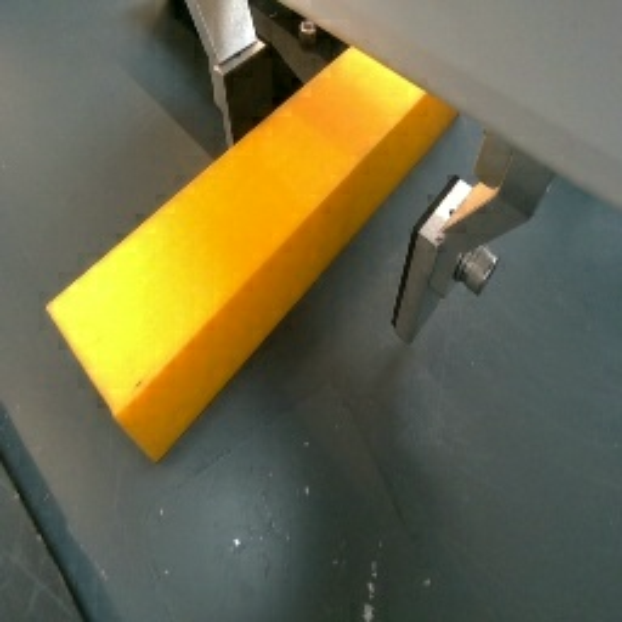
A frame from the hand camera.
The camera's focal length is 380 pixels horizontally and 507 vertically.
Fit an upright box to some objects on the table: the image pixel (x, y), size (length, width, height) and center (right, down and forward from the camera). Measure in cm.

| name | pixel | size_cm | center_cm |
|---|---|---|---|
| yellow rectangular block | [168, 317] | [17.1, 3.8, 3.7] | [-0.5, -3.2, 15.3] |

